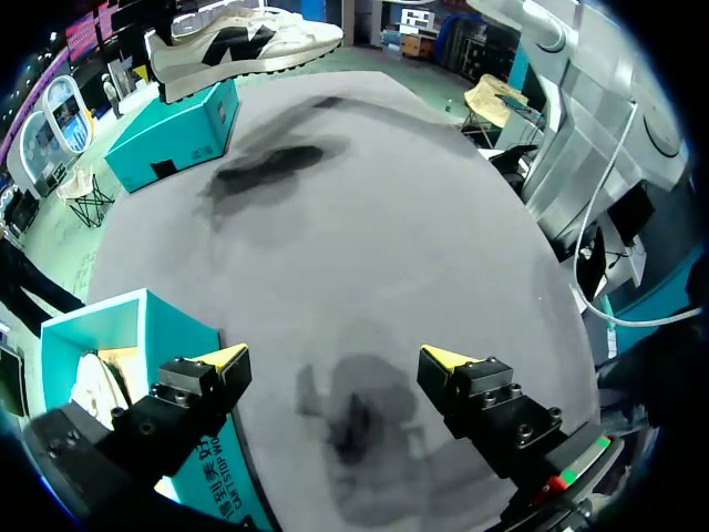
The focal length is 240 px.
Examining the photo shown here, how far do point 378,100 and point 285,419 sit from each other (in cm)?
79.2

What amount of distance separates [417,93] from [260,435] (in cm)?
324.8

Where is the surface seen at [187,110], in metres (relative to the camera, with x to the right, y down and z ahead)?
(-0.312, -0.306, 0.304)

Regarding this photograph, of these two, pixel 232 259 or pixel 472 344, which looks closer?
pixel 472 344

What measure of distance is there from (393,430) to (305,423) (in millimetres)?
101

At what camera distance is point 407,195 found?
0.38m

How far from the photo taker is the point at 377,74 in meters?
0.74

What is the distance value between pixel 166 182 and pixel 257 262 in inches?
14.17

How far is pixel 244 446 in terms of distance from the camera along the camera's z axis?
7.74 inches

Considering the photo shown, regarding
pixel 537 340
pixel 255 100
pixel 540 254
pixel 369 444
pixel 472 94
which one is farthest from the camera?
pixel 472 94

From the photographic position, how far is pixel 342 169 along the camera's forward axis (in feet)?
1.34

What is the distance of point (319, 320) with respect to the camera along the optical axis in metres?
0.28

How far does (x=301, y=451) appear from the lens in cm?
20.0

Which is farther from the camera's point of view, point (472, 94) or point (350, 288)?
point (472, 94)

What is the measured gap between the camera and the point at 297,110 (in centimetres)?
53.8

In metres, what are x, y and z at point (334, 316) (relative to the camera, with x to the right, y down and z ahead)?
(-0.015, 0.062, 0.281)

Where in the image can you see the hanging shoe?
[245,38]

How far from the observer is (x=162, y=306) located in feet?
0.51
